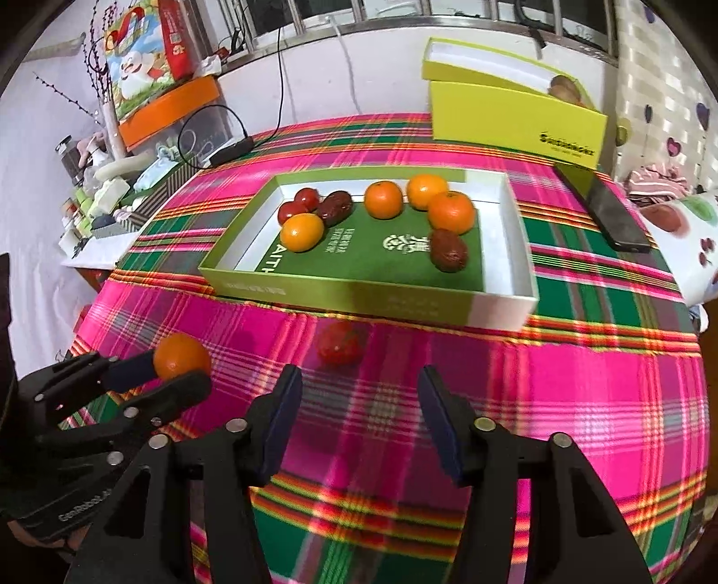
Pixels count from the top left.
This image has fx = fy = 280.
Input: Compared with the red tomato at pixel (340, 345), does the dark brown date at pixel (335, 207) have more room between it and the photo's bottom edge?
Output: yes
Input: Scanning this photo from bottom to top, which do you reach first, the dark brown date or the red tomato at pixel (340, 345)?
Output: the red tomato
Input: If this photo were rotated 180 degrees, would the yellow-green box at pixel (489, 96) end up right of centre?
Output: no
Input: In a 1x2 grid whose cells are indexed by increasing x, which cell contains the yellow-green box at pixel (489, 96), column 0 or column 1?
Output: column 1
